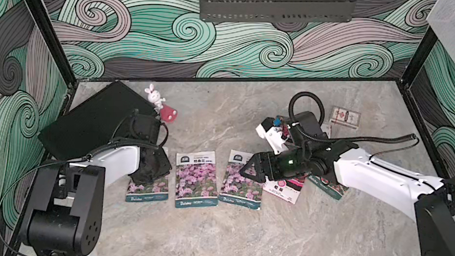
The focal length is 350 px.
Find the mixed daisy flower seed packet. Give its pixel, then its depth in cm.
(334, 190), 95.8 cm
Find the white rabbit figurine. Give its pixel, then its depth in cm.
(154, 96), 108.8 cm
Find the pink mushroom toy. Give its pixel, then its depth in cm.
(169, 114), 111.7 cm
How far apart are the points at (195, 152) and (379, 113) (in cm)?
61.1
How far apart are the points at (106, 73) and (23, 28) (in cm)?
31.4
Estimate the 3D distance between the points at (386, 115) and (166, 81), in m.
0.741
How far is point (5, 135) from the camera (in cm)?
91.2
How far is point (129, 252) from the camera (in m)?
0.860
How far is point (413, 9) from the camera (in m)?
1.067
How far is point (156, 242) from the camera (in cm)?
87.7
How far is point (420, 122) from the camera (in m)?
1.182
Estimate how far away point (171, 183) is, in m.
0.984
